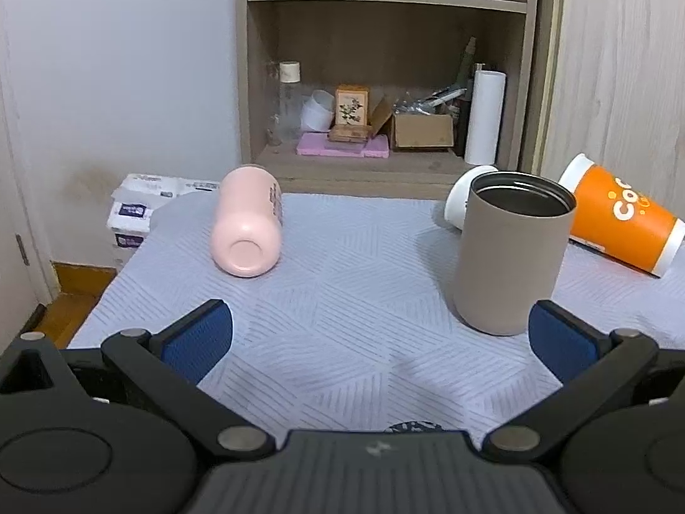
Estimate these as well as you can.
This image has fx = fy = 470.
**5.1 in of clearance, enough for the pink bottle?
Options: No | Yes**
Yes

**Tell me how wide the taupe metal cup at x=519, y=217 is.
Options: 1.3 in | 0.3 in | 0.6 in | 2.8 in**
2.8 in

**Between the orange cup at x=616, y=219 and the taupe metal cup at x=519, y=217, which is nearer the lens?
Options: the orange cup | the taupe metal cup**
the taupe metal cup

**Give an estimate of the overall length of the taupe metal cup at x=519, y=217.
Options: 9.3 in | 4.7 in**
4.7 in

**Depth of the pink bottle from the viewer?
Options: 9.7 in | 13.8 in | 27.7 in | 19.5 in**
13.8 in

